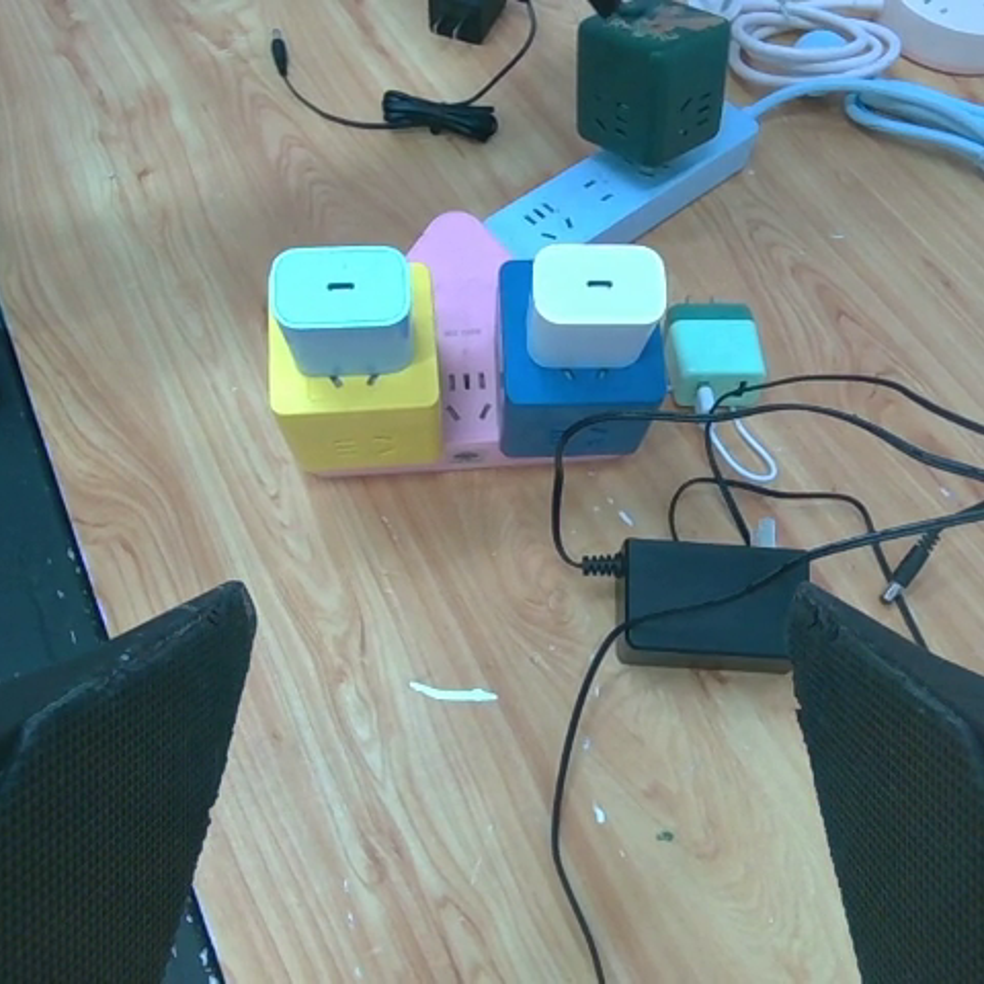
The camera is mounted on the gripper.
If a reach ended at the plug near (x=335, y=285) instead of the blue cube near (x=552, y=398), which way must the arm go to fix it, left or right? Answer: Right.
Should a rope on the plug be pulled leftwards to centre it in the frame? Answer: No.
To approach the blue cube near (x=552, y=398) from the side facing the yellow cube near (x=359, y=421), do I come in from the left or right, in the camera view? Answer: Left.
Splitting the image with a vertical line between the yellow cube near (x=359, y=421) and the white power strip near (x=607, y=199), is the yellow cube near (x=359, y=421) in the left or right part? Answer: Left.
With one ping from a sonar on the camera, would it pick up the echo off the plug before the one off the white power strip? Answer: Yes.
